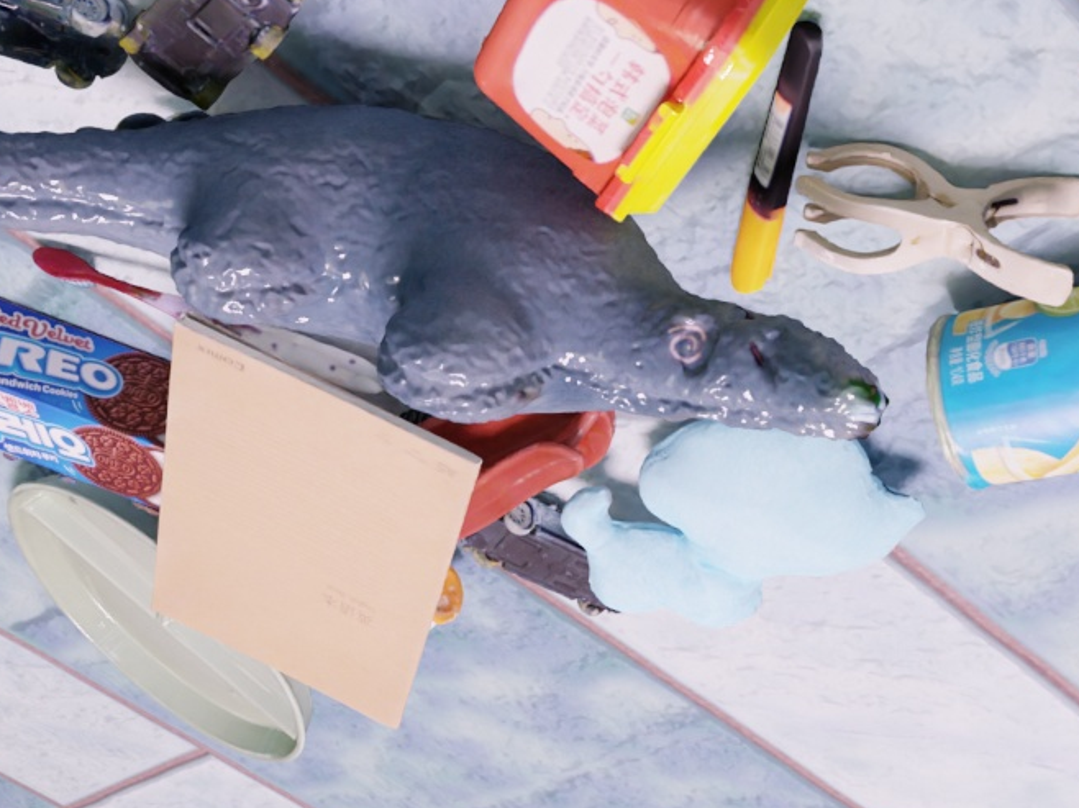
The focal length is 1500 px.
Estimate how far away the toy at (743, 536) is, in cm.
69.1
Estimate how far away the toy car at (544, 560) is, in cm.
77.3
